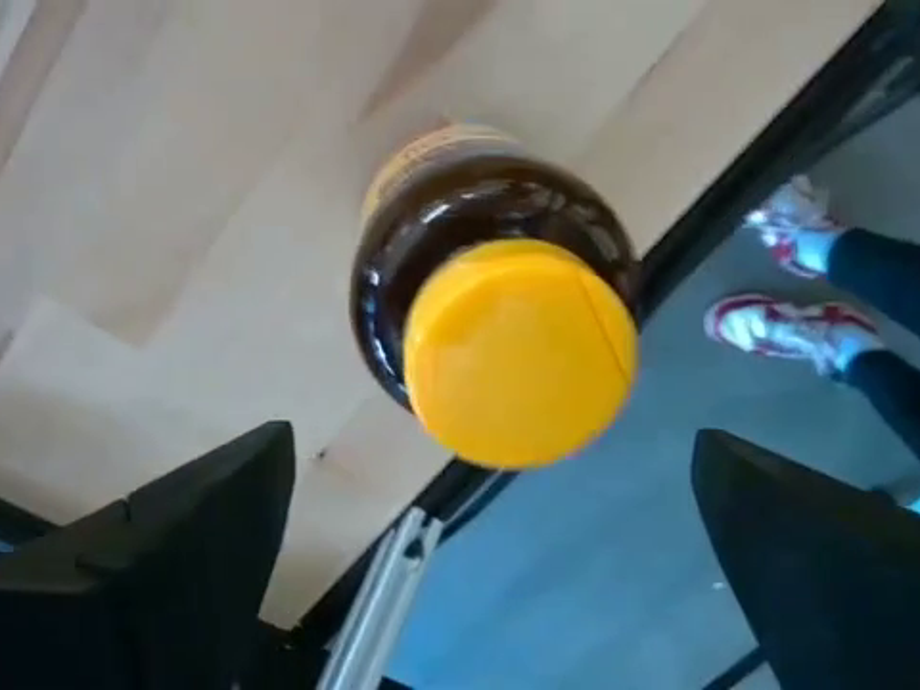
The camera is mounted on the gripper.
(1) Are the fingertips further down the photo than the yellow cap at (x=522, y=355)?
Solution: yes
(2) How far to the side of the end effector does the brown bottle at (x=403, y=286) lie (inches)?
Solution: left 0.8 in
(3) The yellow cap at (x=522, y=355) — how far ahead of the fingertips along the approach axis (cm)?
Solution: 1.7 cm
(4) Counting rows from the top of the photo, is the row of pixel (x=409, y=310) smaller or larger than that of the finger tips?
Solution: smaller
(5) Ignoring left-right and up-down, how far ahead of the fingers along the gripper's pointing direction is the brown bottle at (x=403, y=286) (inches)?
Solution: 1.6 in
